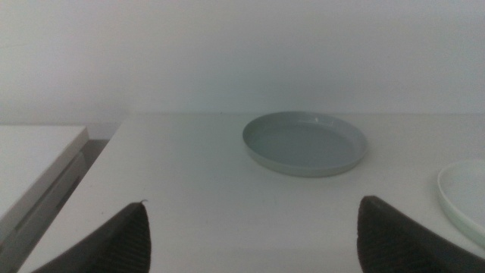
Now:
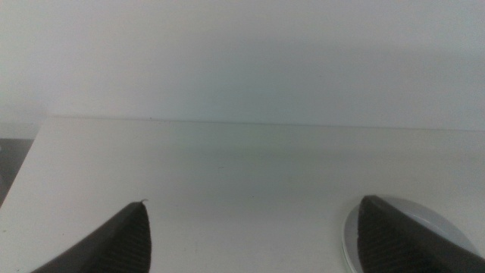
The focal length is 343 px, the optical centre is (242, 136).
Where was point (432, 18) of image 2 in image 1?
out of view
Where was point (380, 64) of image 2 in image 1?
[455, 34]
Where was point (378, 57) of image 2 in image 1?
[451, 27]
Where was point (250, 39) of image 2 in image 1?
[316, 15]
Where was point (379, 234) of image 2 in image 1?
on the gripper
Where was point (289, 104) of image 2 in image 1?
[360, 85]
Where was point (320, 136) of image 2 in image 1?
[397, 119]
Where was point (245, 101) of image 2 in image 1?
[313, 83]
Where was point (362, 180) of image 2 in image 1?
[455, 150]
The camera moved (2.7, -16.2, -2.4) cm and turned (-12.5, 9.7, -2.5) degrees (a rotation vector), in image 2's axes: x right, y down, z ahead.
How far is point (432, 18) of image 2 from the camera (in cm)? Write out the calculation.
In image 1: out of view, so can't triangulate
Depth by eye ≈ 57.9 cm
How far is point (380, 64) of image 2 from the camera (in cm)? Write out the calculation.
In image 1: (455, 34)
Lens distortion: small
With the camera's turn undone = (455, 34) rotated by (12.5, -9.7, 2.5) degrees = (401, -32)
Shift in y = -32 - 64 = -96 px
Pixels from centre = -32 - 136 = -168 px
Depth = (focal length * move down - pixels from centre * move ahead) / shift = (343 * (-16.2) - (-168) * (-2.4)) / (-96) = (-5556.6 - 403.2) / (-96) = -5959.8 / (-96) = 62.1 cm
